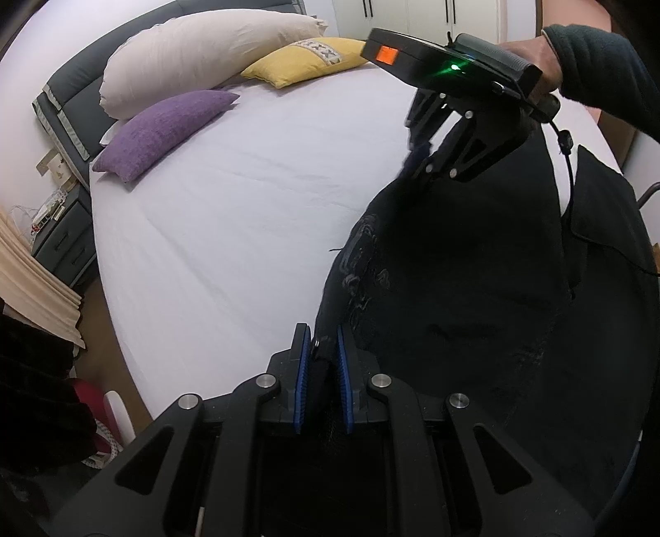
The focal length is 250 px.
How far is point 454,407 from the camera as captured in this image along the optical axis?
0.062m

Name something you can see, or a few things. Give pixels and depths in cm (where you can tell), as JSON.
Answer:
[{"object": "dark nightstand", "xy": [62, 236]}, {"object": "purple cushion", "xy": [165, 128], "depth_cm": 51.9}, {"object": "white bed", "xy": [256, 198]}, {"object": "long cream pillow", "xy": [206, 54]}, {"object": "yellow cushion", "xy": [305, 58], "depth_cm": 63.5}]

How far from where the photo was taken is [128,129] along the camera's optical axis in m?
0.504

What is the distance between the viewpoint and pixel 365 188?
34.2 cm

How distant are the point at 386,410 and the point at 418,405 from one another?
0.010 metres

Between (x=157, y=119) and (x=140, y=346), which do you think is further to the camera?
(x=157, y=119)

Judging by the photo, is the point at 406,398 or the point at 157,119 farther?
the point at 157,119

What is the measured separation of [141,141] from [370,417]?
78.6 cm

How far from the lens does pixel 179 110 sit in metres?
0.537

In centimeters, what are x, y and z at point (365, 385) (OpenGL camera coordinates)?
(1.3, -3.9, -7.7)

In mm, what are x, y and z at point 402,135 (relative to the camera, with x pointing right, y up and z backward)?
(143, 243, -408)

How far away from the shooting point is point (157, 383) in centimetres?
22.7

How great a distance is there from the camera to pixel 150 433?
0.156 feet

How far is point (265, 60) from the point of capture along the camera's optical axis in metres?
0.676

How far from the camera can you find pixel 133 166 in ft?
1.626

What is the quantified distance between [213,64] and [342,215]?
860 millimetres

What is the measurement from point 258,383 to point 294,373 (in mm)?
14

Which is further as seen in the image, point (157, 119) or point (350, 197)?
point (157, 119)
